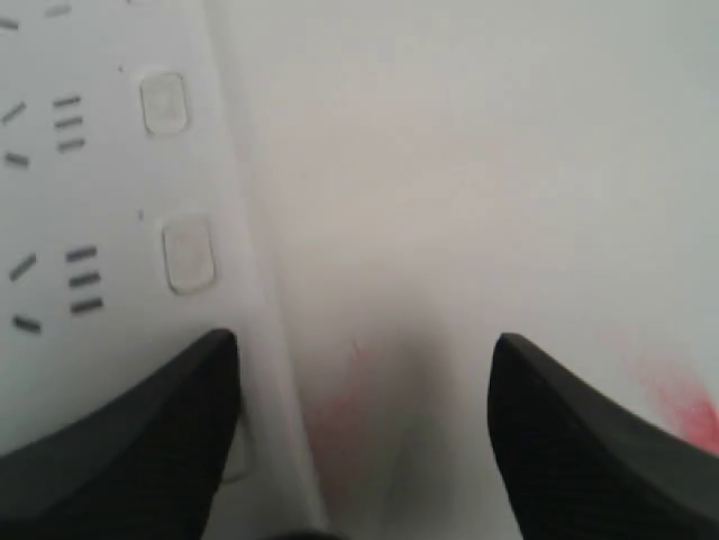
side offset from the gripper to the power strip - 5.7 cm to the left.
vertical error from the gripper axis to the power strip, wrist view - 2.5 cm up.
jaw tips to the power strip forward along the gripper's pointing direction - 2.5 cm.
